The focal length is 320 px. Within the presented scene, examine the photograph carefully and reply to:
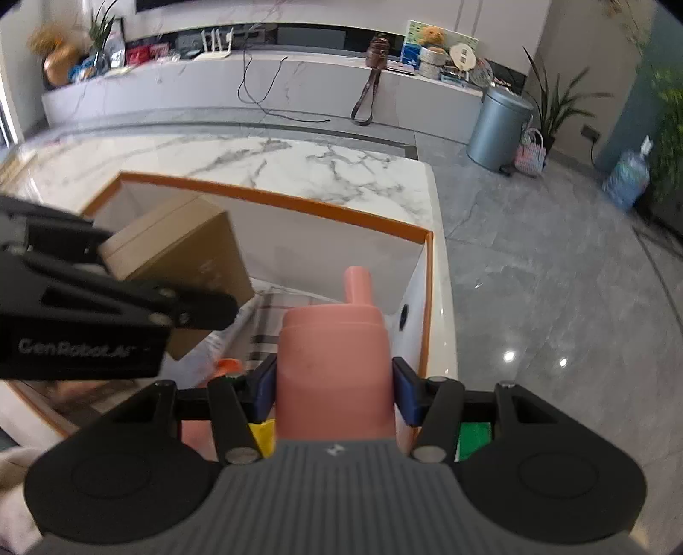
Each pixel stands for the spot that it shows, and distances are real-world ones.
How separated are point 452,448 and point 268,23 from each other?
2.070m

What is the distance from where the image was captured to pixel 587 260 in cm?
109.8

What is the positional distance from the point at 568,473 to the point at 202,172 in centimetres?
52.8

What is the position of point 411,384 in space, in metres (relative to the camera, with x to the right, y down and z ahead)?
(0.025, 0.033, 0.103)

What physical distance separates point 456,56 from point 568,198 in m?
1.006

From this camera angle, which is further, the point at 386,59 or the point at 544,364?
the point at 386,59

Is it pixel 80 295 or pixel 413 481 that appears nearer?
pixel 413 481

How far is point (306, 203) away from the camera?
0.234 meters

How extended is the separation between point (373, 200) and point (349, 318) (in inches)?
13.74

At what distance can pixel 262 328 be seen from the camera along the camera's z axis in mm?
272

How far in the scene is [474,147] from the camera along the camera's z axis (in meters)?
1.418

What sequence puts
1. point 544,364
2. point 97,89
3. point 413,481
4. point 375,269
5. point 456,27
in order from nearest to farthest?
point 413,481, point 375,269, point 544,364, point 456,27, point 97,89

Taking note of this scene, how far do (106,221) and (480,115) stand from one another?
64.88 inches

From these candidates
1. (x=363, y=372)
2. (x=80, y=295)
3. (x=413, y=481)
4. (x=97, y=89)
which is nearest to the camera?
(x=413, y=481)

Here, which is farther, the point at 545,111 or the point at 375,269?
the point at 545,111

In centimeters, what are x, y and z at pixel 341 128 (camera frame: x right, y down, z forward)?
(2.4, -80.0, 147.6)

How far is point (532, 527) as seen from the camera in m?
0.032

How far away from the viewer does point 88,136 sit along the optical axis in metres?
1.389

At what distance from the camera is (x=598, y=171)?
1.657 metres

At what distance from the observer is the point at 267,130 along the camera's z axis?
1.406 meters

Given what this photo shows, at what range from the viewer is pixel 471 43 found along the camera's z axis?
1264 millimetres

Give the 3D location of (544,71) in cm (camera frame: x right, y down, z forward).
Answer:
(122.6, -127.3, 125.1)

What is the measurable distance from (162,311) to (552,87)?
2.156 metres
